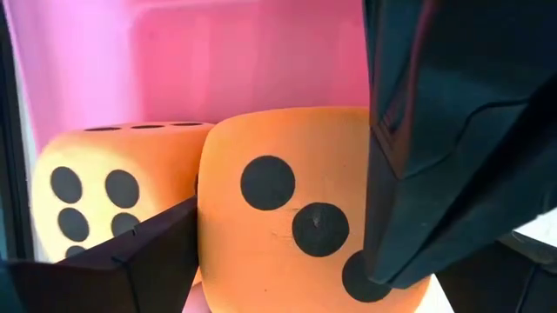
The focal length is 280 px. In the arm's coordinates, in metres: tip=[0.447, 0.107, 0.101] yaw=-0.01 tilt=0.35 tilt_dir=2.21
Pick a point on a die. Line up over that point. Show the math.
Die: pixel (283, 166)
Spot straight below the gripper: (307, 208)
Error right in the image ≈ -0.003 m
Error up in the image ≈ 0.019 m
Image right, in the arm's axes = (cos(yaw), sin(yaw)) = (cos(-0.01), sin(-0.01)) = (1.000, -0.010)
Image up, in the arm's axes = (-sin(yaw), cos(yaw)) = (0.010, 1.000)
Move = error right * image right + error up * image up = -0.003 * (1.000, -0.010) + 0.019 * (0.010, 1.000) = (-0.003, 0.019) m
Target = tip + move = (0.447, 0.107) + (-0.003, 0.019) = (0.444, 0.126) m
Length of the move = sqrt((-0.003)^2 + 0.019^2) = 0.019 m
Lined up to begin with (within 0.02 m)? 0.019 < 0.02, so yes
